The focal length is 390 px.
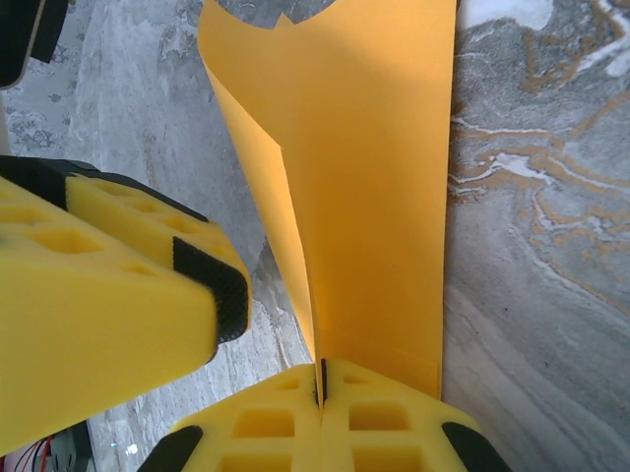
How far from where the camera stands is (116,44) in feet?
1.078

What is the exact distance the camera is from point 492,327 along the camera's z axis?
0.244 feet

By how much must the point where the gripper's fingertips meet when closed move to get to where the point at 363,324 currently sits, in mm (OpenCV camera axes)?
(11, -13, 3)

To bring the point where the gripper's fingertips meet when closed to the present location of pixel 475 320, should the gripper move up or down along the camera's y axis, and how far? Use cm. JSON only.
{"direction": "up", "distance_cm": 1.9}

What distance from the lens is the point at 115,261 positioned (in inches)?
2.72

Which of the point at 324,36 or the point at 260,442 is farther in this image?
the point at 324,36

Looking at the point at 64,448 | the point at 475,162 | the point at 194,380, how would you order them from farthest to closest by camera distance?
the point at 64,448 → the point at 194,380 → the point at 475,162

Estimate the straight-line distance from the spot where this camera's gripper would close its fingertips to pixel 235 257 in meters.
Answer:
0.037

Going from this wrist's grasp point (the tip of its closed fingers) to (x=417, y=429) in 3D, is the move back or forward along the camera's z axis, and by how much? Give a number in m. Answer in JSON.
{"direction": "back", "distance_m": 0.032}

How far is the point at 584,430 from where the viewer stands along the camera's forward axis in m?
0.062

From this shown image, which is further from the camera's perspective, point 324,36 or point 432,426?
point 324,36

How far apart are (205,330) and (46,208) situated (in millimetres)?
42

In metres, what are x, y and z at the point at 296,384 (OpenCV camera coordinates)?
(-0.004, 0.031, 0.079)

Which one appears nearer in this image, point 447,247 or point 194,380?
point 447,247

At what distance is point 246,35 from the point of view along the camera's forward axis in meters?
0.132

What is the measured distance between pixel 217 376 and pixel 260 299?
0.043 meters

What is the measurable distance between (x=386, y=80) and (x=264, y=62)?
4.8cm

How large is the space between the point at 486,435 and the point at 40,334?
0.265ft

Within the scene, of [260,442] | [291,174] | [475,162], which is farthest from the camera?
[291,174]

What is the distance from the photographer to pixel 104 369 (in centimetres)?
6.5

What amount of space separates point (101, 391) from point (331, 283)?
5.8 centimetres

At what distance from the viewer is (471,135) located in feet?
0.266

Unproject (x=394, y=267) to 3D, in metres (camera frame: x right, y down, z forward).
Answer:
(0.018, 0.007, 0.091)

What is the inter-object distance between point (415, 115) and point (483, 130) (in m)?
0.016

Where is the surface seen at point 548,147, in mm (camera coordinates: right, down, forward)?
(43, -16, 70)

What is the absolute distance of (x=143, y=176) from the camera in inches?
9.55

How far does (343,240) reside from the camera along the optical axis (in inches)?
4.00
